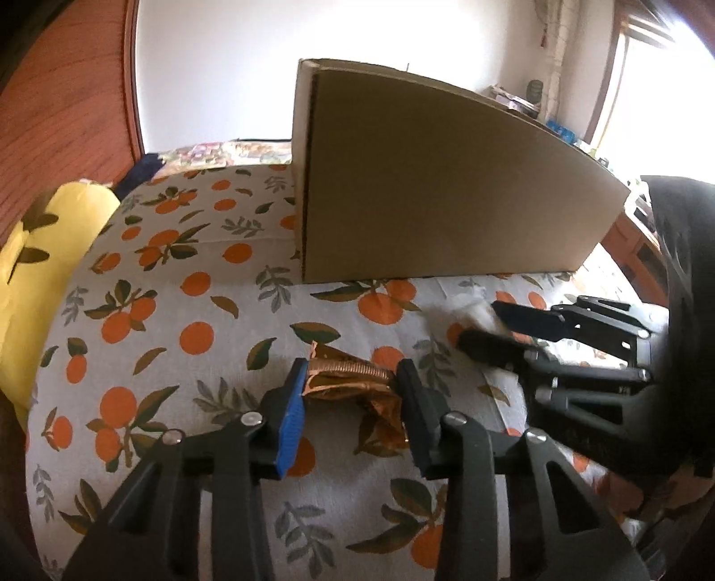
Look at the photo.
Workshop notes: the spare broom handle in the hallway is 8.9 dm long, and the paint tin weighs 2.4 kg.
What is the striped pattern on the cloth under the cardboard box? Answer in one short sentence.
The cloth isn't striped; it has a print of fruit and leaves.
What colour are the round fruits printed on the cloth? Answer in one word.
Orange
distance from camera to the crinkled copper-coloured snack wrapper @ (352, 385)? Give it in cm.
Roughly 10.9 centimeters
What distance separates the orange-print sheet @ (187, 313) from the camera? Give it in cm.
Roughly 13.9 centimeters
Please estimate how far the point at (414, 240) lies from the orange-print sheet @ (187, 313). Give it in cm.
Roughly 13.9 centimeters
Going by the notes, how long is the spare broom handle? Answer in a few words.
8.9 dm
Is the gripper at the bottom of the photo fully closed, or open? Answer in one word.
Open
